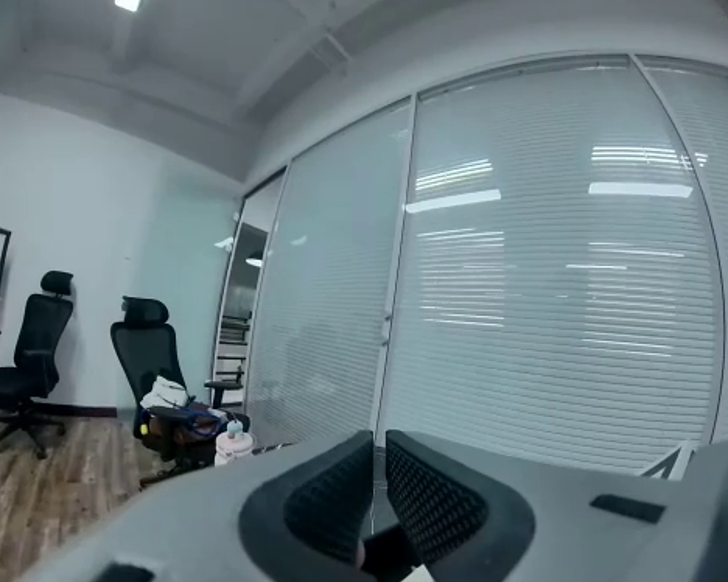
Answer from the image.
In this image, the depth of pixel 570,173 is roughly 587mm.
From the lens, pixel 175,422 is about 822mm away.
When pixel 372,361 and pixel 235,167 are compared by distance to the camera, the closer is pixel 372,361.
